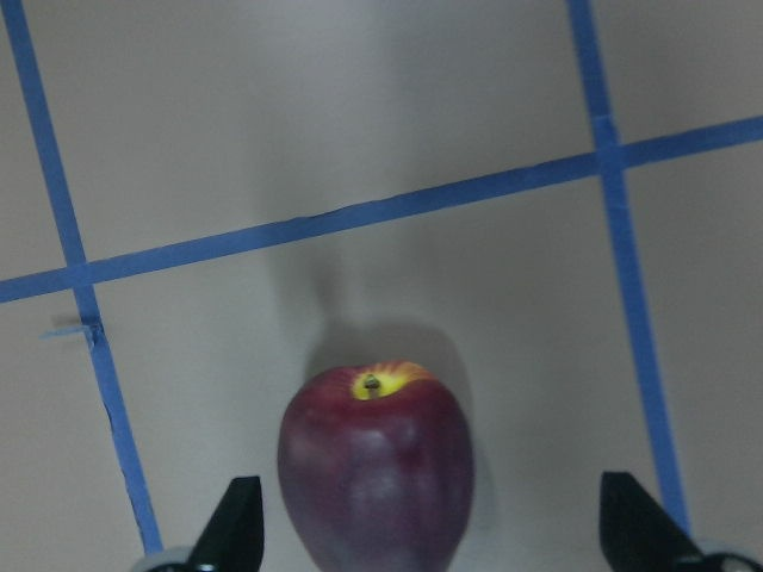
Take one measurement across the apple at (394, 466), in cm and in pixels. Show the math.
Real size ≈ 7.5 cm
Opposite edges: (278, 466), (472, 466)
Size in pixels = 472 - 278 = 194 px
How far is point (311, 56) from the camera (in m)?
0.237
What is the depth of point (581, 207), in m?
0.242
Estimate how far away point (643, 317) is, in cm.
24.5
